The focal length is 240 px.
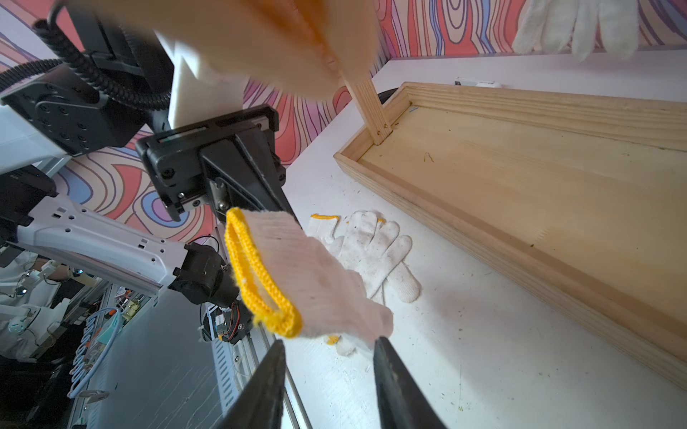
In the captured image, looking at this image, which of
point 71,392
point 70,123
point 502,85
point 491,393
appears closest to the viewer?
point 70,123

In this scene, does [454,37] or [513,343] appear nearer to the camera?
[513,343]

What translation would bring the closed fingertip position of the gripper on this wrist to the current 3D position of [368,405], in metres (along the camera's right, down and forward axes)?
(0.045, 0.172, 0.204)

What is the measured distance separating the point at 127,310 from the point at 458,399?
2.989 ft

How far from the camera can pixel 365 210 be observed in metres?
0.483

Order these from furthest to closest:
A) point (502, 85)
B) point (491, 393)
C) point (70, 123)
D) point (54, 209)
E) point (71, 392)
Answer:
point (71, 392), point (502, 85), point (54, 209), point (491, 393), point (70, 123)

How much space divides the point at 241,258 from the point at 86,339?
3.288 ft

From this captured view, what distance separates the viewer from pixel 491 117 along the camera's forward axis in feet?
1.430

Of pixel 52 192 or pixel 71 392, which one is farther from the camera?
pixel 71 392

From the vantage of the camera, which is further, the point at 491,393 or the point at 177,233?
the point at 177,233

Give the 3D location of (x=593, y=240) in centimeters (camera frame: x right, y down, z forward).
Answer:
(29.6, 2.8, 27.1)

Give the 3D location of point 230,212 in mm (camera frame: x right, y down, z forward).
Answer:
(-50, -1, 118)

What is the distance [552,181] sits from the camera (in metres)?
0.327

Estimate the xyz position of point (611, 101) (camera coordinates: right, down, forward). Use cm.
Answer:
(34.5, -12.9, 29.6)

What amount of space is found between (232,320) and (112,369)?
0.436 m

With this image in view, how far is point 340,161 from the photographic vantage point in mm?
530

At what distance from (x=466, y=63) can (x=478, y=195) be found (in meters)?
0.379

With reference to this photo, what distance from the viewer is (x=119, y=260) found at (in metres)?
0.385

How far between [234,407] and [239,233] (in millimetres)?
64

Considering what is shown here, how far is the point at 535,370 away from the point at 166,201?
37.3 centimetres

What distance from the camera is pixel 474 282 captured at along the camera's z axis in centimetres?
31.4

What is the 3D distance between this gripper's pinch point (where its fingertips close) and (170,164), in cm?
15.0

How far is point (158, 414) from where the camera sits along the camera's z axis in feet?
1.520

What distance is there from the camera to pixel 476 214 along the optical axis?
35.7 centimetres

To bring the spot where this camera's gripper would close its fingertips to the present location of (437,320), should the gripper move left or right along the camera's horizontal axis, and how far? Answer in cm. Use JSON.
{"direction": "right", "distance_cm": 13.6}

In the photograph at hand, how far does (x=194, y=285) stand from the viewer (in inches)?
17.28

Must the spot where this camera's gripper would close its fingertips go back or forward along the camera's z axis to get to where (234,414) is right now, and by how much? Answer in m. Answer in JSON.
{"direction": "back", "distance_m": 0.031}
